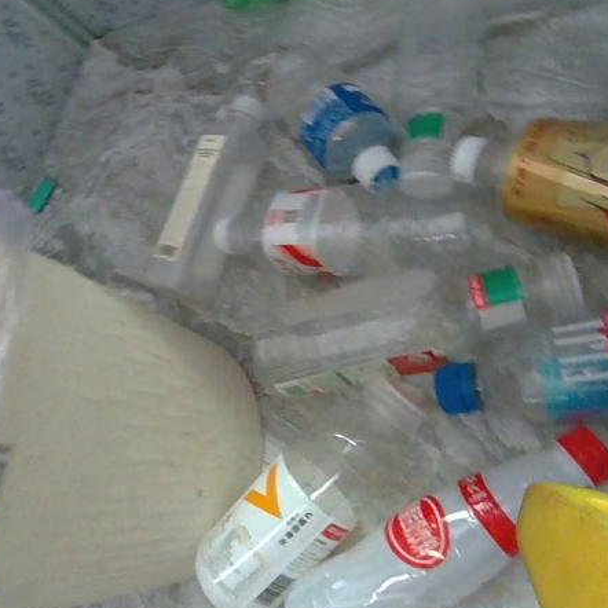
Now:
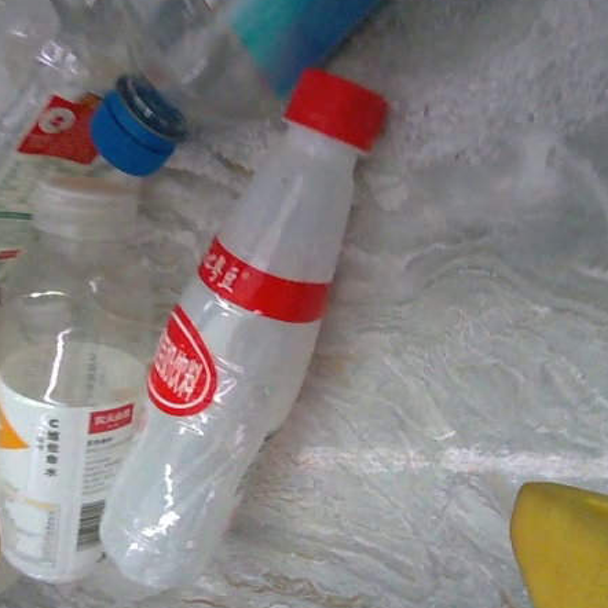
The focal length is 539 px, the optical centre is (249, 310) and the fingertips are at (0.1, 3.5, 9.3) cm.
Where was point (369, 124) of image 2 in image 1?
[604, 473]
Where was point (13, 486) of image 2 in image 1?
[248, 533]
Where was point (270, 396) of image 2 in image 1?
[459, 583]
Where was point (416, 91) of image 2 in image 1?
out of view
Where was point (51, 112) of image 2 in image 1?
[422, 354]
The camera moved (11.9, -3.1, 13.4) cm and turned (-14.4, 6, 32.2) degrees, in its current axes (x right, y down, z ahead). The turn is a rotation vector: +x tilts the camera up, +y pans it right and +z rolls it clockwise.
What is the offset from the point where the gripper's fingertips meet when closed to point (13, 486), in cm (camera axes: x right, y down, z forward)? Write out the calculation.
In image 1: (248, 533)
Lens distortion: small
Without the rotation = (248, 533) rotated by (14.4, -6, -32.2) degrees = (271, 376)
Shift in x = 271 - 13 = 258 px
Pixels from centre = 271 - 249 = 22 px
Depth = (focal length * move right - pixels from centre * move ahead) / shift = (539 * 11.9 - 22 * 13.4) / 258 = (6414.1 - 294.8) / 258 = 6119.3 / 258 = 23.7 cm
Right of the camera = (x - centre x) * depth / focal length = (13 - 249) * 23.7 / 539 = -10.4 cm
Down from the camera = (y - centre y) * depth / focal length = (486 - 310) * 23.7 / 539 = 7.7 cm
From the fingertips = (right, down, depth) - fingertips = (-10.4, 7.7, 23.7) - (0.1, 3.5, 9.3) = (-10.5, 4.2, 14.4) cm
Between the fingers? no
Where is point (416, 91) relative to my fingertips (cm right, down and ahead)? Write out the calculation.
In image 1: out of view, so can't triangulate
Estimated depth: about 17.3 cm
Right of the camera = (x - centre x) * depth / focal length = (416 - 249) * 17.3 / 539 = 5.4 cm
Down from the camera = (y - centre y) * depth / focal length = (91 - 310) * 17.3 / 539 = -7.0 cm
From the fingertips = (right, down, depth) - fingertips = (5.4, -7.0, 17.3) - (0.1, 3.5, 9.3) = (5.3, -10.5, 8.0) cm
Between the fingers? no
